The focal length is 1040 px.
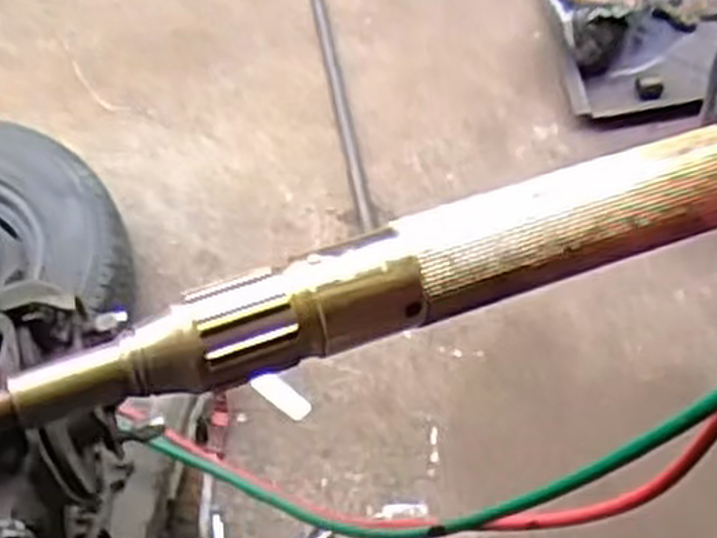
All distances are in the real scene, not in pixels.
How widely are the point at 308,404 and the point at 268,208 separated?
34.9cm

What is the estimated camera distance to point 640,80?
1852mm

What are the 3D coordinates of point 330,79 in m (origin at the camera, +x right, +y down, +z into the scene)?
(-0.049, -0.323, 1.834)

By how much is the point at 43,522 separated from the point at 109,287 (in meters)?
0.479

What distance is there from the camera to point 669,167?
28.6 cm

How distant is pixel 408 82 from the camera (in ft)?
5.934

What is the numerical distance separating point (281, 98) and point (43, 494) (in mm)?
955

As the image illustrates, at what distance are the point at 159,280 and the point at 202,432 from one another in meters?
0.257

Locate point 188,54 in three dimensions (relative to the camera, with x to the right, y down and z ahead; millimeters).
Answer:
(-298, -371, 1863)

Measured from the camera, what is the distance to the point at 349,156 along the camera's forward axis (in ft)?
5.833

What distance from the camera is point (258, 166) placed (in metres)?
1.744

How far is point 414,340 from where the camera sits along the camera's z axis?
5.102 feet

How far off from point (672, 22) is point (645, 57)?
0.111 meters

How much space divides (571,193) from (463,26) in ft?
5.296

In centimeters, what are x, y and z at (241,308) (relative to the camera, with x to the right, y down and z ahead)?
(-2.7, 0.9, 23.9)

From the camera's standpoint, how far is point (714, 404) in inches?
25.71

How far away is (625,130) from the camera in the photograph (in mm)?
1764

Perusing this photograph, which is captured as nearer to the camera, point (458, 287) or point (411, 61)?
point (458, 287)

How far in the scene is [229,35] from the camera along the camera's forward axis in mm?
1925
